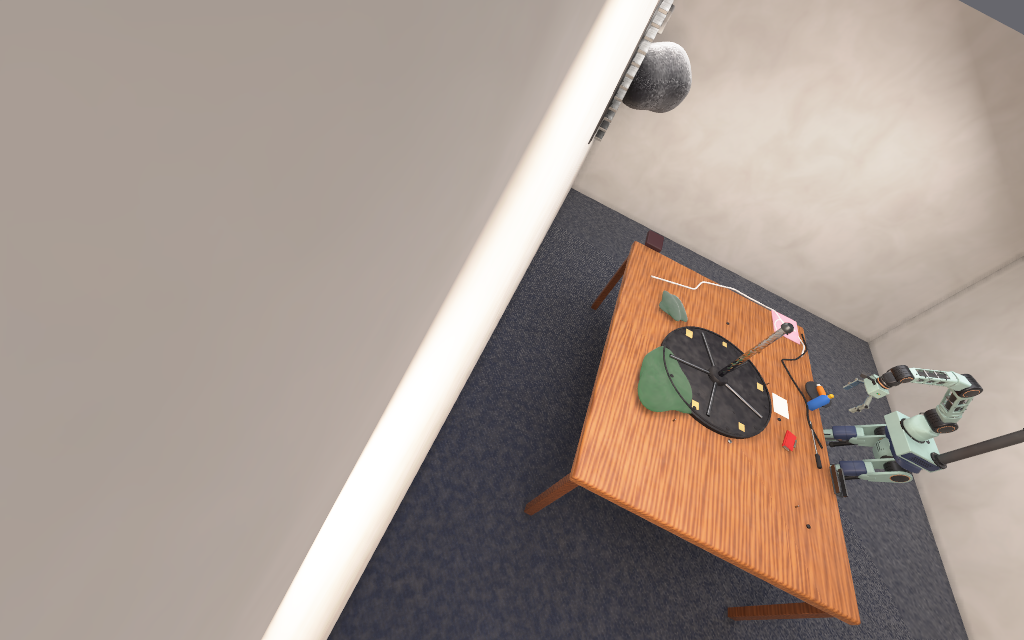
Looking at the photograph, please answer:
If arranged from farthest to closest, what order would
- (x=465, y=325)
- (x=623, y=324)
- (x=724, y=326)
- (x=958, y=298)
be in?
(x=958, y=298) → (x=724, y=326) → (x=623, y=324) → (x=465, y=325)

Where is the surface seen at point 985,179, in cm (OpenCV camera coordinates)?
(385.9, -114.5, 329.2)

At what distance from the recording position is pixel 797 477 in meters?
2.131

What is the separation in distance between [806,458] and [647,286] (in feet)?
4.304

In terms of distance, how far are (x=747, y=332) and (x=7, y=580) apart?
316.7 centimetres

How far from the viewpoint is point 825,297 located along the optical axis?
4.424 m

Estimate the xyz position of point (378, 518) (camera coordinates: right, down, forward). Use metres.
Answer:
(-0.344, 0.511, 1.040)

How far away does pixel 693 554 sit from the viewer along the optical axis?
2.482 meters

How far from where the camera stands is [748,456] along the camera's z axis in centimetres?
211.1

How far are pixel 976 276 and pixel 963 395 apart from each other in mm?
2947

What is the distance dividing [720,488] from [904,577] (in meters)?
2.254

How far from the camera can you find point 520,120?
0.311 m

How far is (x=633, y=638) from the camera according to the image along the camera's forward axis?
211.1 cm

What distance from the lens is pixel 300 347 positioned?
14.7 cm

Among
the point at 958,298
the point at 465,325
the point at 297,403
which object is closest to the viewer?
the point at 297,403

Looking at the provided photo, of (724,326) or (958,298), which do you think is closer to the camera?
(724,326)

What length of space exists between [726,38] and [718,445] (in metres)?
3.211

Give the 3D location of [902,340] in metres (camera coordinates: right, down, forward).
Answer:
(4.088, 0.215, 4.228)

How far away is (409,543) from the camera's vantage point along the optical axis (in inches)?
80.68

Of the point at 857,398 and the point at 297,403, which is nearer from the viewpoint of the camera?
the point at 297,403

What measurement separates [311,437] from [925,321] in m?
5.793

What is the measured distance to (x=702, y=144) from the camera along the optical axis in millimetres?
3829

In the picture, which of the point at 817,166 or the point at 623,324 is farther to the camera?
the point at 817,166
